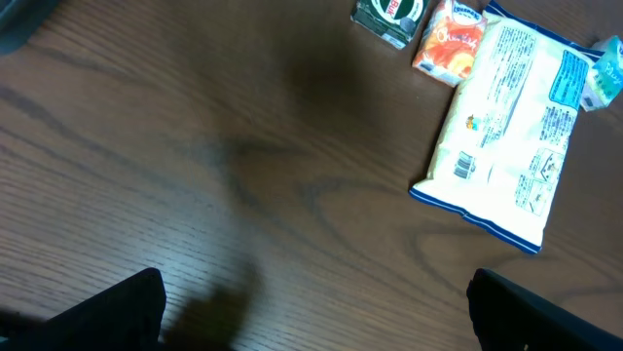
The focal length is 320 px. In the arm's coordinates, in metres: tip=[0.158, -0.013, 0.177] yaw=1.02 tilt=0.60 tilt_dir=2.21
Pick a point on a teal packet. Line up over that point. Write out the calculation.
Teal packet: at (604, 79)
Spot straight below the gripper: (258, 234)
Offset right in the picture ≈ 0.368 m
Offset up in the picture ≈ 0.166 m
Picture right, in the arm's axes = (cos(yaw), sin(yaw)) = (cos(1.02), sin(1.02)) = (0.523, 0.852)
Picture up, in the arm's axes = (-sin(yaw), cos(yaw)) = (-0.852, 0.523)
Move = offset right × picture right + offset up × picture up = 0.368 × (0.523, 0.852) + 0.166 × (-0.852, 0.523) = (0.051, 0.400) m
New position = tip + move = (0.158, -0.013) + (0.051, 0.400) = (0.209, 0.387) m
Distance to move = √(0.051² + 0.400²) = 0.403 m
Lined up to begin with (within 0.02 m)? 0.403 ≥ 0.02, so no
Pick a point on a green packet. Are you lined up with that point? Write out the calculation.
Green packet: at (390, 18)
Spot straight below the gripper: (258, 234)
Offset right in the picture ≈ 0.112 m
Offset up in the picture ≈ 0.198 m
Picture right, in the arm's axes = (cos(yaw), sin(yaw)) = (cos(1.02), sin(1.02)) = (0.523, 0.852)
Picture up, in the arm's axes = (-sin(yaw), cos(yaw)) = (-0.852, 0.523)
Move = offset right × picture right + offset up × picture up = 0.112 × (0.523, 0.852) + 0.198 × (-0.852, 0.523) = (-0.110, 0.199) m
New position = tip + move = (0.158, -0.013) + (-0.110, 0.199) = (0.048, 0.186) m
Distance to move = √((-0.110)² + 0.199²) = 0.227 m
Lined up (within 0.02 m)? 0.227 ≥ 0.02, so no
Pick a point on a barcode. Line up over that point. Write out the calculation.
Barcode: at (463, 169)
Spot straight below the gripper: (258, 234)
Offset right in the picture ≈ 0.185 m
Offset up in the picture ≈ 0.061 m
Picture right, in the arm's axes = (cos(yaw), sin(yaw)) = (cos(1.02), sin(1.02)) = (0.523, 0.852)
Picture up, in the arm's axes = (-sin(yaw), cos(yaw)) = (-0.852, 0.523)
Move = offset right × picture right + offset up × picture up = 0.185 × (0.523, 0.852) + 0.061 × (-0.852, 0.523) = (0.045, 0.190) m
New position = tip + move = (0.158, -0.013) + (0.045, 0.190) = (0.203, 0.177) m
Distance to move = √(0.045² + 0.190²) = 0.195 m
Lined up to begin with (within 0.02 m)? 0.195 ≥ 0.02, so no
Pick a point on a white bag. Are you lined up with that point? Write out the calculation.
White bag: at (490, 181)
Spot straight below the gripper: (258, 234)
Offset right in the picture ≈ 0.208 m
Offset up in the picture ≈ 0.049 m
Picture right, in the arm's axes = (cos(yaw), sin(yaw)) = (cos(1.02), sin(1.02)) = (0.523, 0.852)
Picture up, in the arm's axes = (-sin(yaw), cos(yaw)) = (-0.852, 0.523)
Move = offset right × picture right + offset up × picture up = 0.208 × (0.523, 0.852) + 0.049 × (-0.852, 0.523) = (0.067, 0.203) m
New position = tip + move = (0.158, -0.013) + (0.067, 0.203) = (0.225, 0.190) m
Distance to move = √(0.067² + 0.203²) = 0.214 m
Lined up (within 0.02 m)? 0.214 ≥ 0.02, so no
